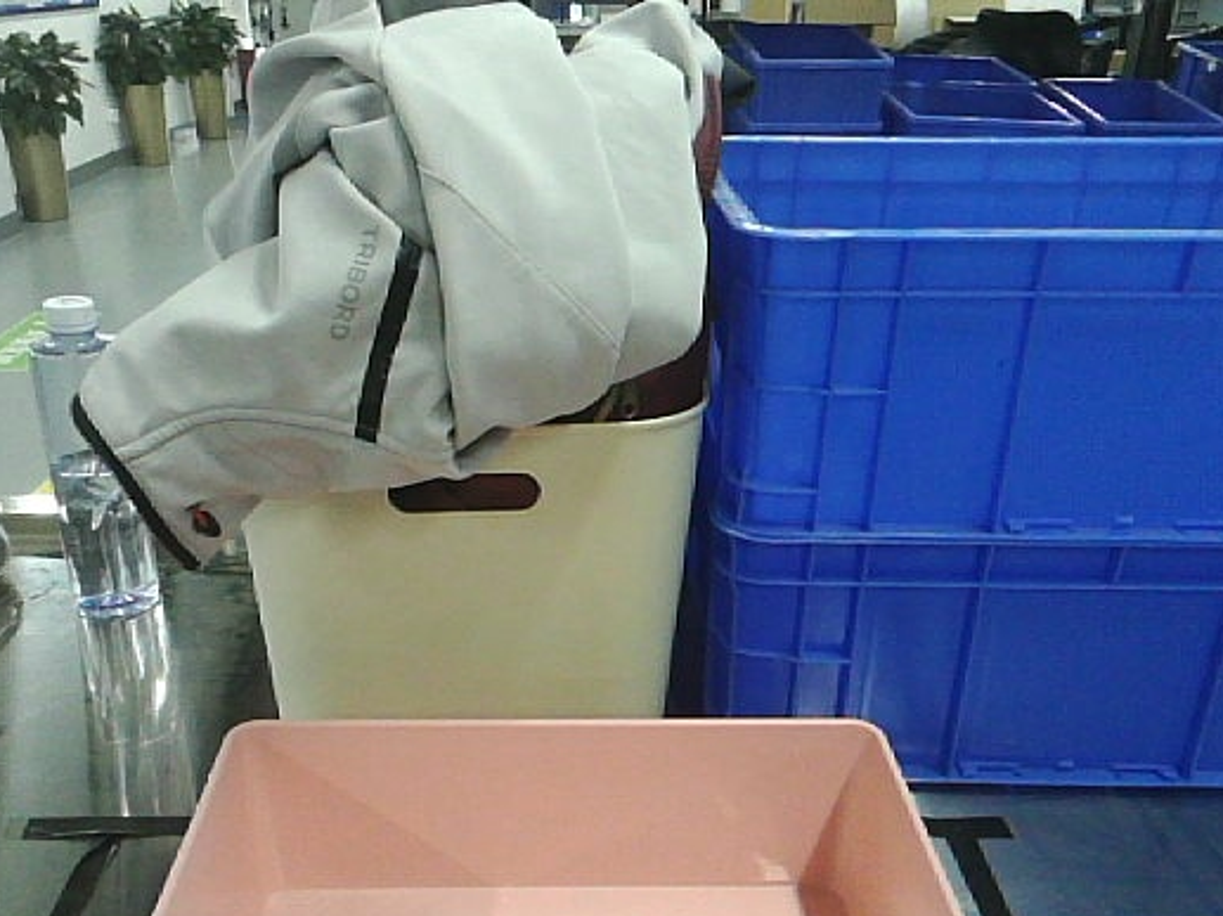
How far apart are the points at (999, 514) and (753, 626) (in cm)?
14.3
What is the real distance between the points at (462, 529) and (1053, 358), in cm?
31.1
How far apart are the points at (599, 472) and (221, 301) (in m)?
0.201
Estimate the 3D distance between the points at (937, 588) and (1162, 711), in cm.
16.1
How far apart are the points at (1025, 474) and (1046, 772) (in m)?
0.193
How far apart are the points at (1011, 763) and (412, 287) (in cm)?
45.9
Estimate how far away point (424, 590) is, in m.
0.617
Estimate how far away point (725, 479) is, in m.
0.644
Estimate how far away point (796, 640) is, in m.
0.652
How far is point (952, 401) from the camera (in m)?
0.592
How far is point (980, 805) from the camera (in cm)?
68.5
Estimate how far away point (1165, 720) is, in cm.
67.4
